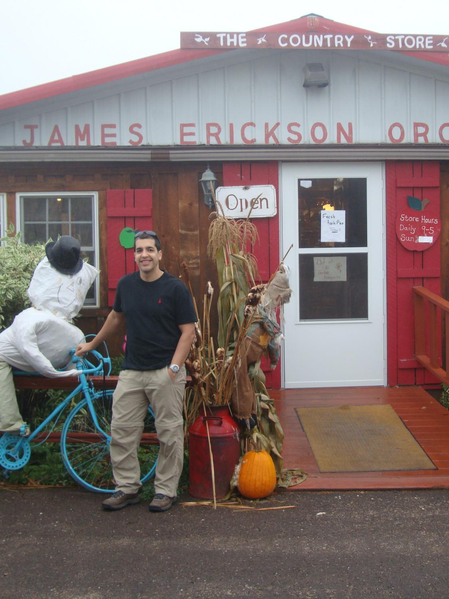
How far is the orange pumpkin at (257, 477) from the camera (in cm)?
458.6
